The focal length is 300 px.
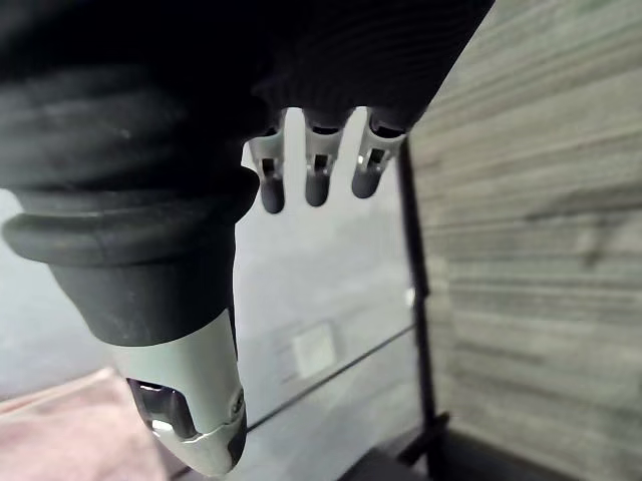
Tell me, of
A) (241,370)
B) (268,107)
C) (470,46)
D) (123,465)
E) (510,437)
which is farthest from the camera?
(510,437)

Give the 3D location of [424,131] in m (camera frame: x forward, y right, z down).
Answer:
(0.671, 0.245, -0.268)

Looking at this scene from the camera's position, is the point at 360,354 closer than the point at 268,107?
No

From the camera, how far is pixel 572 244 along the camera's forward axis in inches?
20.34

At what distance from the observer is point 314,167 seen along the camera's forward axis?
0.529 feet

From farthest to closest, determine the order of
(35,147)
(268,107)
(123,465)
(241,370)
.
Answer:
(241,370), (123,465), (268,107), (35,147)

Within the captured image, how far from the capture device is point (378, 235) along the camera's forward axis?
676mm

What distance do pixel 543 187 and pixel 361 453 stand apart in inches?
24.18

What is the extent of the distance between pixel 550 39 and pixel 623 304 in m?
0.44

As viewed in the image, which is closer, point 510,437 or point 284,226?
point 284,226

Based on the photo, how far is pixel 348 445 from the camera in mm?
600

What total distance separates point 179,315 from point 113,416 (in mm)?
413

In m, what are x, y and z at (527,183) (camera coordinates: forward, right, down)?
(0.548, 0.385, -0.125)

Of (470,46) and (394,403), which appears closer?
(470,46)

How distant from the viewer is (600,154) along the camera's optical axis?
0.47 metres

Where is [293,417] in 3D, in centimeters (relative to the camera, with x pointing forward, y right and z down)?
(52.3, -3.5, 28.3)

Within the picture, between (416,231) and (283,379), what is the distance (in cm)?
46.2

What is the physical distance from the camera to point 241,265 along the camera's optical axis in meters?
0.47

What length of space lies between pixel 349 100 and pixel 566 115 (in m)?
0.59

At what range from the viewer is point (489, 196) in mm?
600

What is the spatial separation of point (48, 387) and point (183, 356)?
392mm

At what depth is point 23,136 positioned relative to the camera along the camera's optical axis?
0.04 m

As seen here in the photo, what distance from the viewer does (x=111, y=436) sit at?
36.2cm
